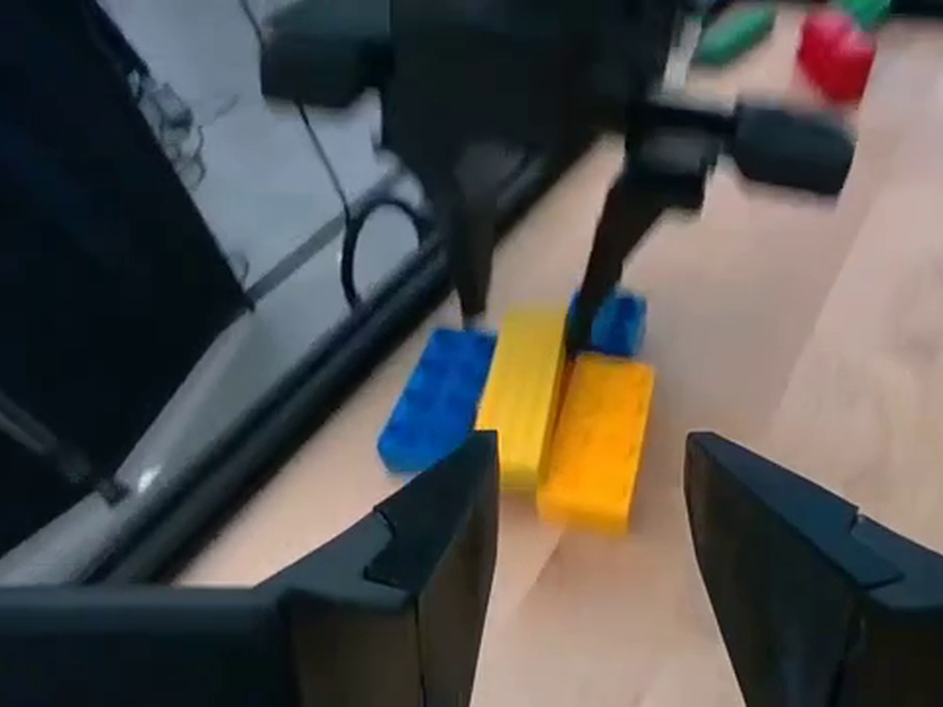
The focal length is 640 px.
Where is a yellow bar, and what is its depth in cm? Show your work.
Location: (600, 433)
Edges: (580, 525), (612, 359)
Apparent size = sqrt((612 - 580)**2 + (525 - 359)**2) = 169 px
Physical size ~ 6.5 cm
Depth = focal length * physical size / apparent size = 640 * 6.5 / 169 = 24.6 cm
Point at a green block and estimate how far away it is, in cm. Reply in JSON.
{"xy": [721, 42], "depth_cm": 42.7}
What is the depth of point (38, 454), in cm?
113.5
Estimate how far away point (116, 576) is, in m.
0.215
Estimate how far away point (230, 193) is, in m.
1.994
